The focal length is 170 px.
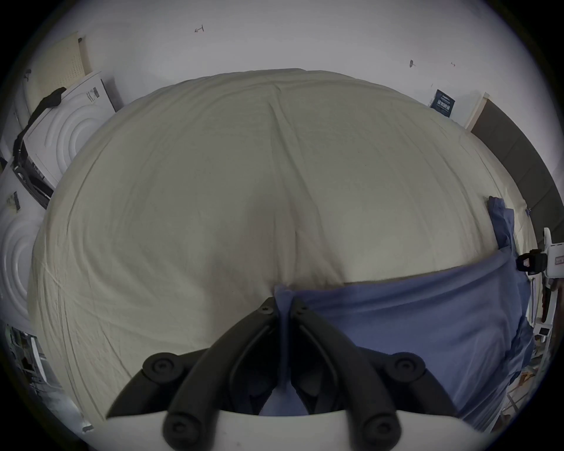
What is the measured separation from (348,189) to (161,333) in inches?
8.11

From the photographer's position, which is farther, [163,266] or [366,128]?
[366,128]

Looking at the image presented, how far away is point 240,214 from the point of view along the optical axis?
0.449ft

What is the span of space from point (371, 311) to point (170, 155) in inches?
11.15

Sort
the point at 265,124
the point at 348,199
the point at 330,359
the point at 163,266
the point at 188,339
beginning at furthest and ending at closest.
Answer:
1. the point at 265,124
2. the point at 348,199
3. the point at 163,266
4. the point at 188,339
5. the point at 330,359

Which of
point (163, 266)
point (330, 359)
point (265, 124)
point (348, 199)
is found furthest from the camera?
point (265, 124)

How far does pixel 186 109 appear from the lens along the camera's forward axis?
10.22 inches

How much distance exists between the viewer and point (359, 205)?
14.2cm

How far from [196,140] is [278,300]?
222mm

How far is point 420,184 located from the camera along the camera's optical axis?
161 mm

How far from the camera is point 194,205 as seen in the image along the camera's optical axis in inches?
5.57

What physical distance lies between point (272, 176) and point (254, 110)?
164mm

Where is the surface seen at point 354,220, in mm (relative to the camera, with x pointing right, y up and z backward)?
(62, 5, -135)

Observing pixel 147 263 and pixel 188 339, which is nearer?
pixel 188 339

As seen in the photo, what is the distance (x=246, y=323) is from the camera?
76mm

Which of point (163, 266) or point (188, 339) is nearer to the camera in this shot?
point (188, 339)

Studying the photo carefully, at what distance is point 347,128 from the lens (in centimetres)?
20.6

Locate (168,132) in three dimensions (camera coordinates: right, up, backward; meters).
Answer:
(-0.196, 0.162, -0.214)

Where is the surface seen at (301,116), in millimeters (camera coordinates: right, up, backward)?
(30, 168, -219)

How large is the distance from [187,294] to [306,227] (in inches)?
4.20

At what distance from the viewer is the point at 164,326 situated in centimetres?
9.2

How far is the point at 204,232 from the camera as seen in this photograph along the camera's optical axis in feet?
0.422

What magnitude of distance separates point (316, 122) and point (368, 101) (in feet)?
0.740
